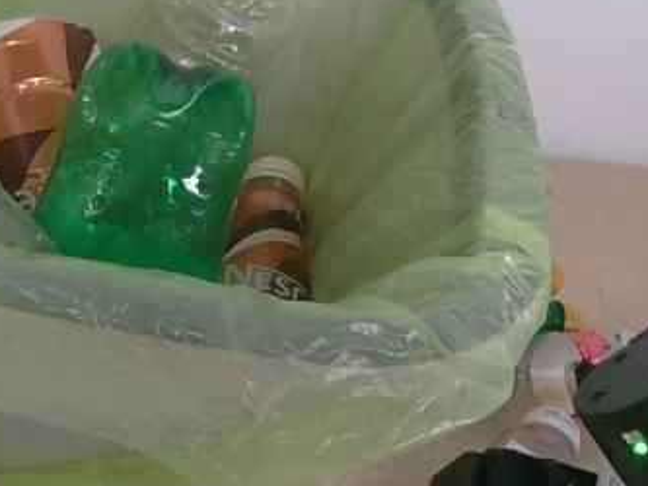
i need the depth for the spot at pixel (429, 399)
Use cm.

15.8 cm.

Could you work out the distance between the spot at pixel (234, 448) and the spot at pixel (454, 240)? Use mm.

81 mm.

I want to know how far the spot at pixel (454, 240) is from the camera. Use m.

0.198 m.

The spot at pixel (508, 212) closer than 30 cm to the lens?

Yes.

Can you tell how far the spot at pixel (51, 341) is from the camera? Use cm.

13.6 cm.

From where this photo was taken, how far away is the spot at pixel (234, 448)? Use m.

0.149 m.

